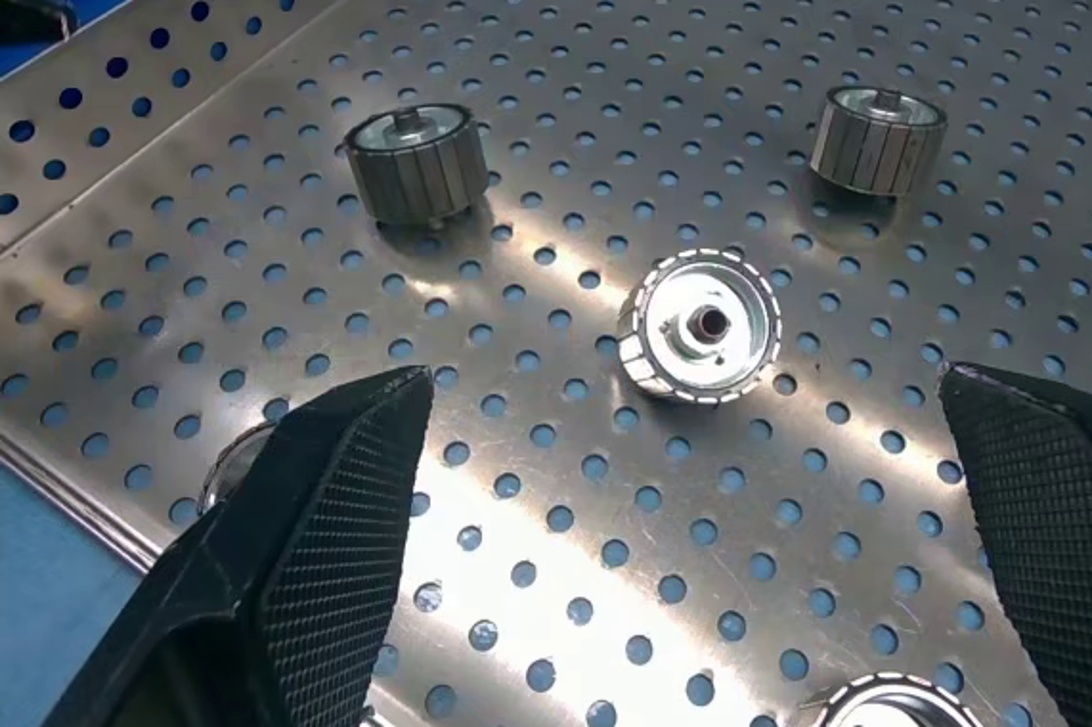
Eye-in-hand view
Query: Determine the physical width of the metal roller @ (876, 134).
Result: roughly 3.5cm
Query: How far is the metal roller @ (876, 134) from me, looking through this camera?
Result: roughly 22.7cm
